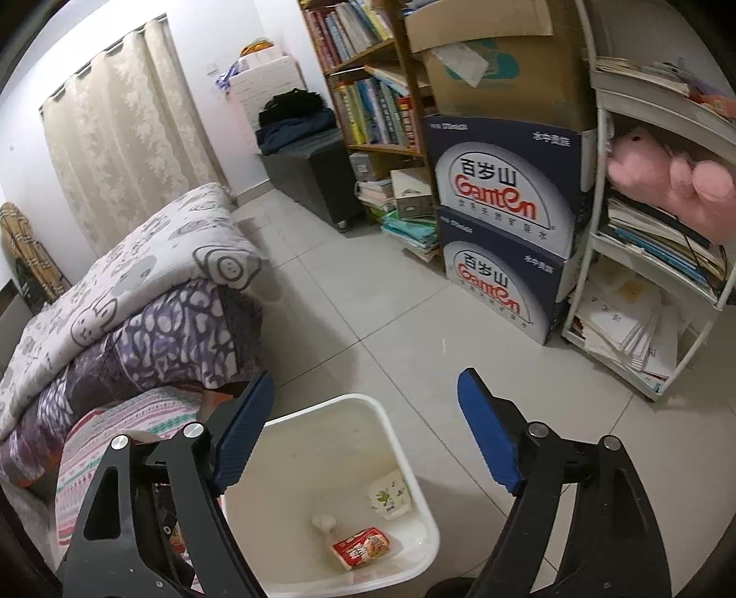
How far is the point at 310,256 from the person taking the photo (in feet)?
3.796

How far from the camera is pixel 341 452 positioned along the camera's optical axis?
39.0 cm

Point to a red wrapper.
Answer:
[361,548]

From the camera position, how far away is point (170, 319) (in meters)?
0.450

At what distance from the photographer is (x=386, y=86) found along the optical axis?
0.614 metres

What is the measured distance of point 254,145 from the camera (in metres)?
1.757

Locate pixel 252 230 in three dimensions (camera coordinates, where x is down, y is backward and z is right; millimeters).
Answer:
(-436, -1621, -717)

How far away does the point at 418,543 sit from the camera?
13.67 inches

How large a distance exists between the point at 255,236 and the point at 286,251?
0.413m

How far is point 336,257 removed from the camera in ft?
3.588

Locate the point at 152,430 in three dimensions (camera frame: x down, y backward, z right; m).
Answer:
(0.221, -0.343, -0.369)

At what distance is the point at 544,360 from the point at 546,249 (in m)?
0.261

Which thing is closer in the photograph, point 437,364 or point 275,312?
point 437,364

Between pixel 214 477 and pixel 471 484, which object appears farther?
pixel 471 484

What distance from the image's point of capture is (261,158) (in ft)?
6.564

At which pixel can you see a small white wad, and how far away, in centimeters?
(324,522), 39.5 centimeters

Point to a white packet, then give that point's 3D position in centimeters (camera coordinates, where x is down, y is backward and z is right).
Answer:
(390, 495), at (33.9, -41.1, 3.8)

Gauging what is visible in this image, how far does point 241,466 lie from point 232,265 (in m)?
0.525

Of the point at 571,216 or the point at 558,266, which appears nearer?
the point at 571,216

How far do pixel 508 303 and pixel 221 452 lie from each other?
2.202 ft
